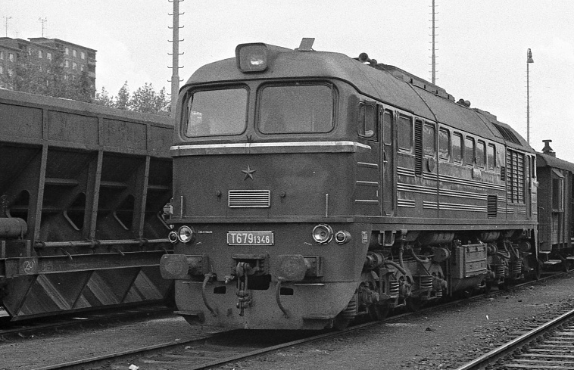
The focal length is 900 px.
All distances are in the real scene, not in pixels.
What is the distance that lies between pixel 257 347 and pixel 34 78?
127 ft

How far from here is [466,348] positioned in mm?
11517

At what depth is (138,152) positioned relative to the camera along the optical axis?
48.1 feet

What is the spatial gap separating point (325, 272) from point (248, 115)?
2.31 meters

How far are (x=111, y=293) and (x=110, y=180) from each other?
1851 millimetres

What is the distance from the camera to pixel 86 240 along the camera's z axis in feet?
46.3

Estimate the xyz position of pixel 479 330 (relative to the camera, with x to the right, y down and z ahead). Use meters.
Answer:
(2.84, 2.14, 13.38)

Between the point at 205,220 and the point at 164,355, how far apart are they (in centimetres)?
195

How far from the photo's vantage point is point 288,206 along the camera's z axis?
11596 millimetres

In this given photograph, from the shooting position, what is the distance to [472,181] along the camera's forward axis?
16.7 meters

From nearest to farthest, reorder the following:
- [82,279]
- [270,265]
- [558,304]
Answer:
[270,265], [82,279], [558,304]

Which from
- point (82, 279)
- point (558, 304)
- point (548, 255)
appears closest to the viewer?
point (82, 279)

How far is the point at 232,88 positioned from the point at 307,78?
106 cm

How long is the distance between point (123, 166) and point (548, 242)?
14717 millimetres

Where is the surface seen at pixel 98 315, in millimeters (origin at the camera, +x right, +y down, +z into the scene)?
(-3162, 2194, 14937)

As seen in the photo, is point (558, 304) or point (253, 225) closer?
point (253, 225)

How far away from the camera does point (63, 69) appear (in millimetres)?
50234

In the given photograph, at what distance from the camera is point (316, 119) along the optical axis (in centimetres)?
1169

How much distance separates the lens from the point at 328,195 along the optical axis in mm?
11518

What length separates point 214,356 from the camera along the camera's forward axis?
35.6 feet

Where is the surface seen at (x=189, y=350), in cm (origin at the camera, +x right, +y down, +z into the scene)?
(-121, 207, 1118)

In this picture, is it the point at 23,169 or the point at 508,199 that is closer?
the point at 23,169
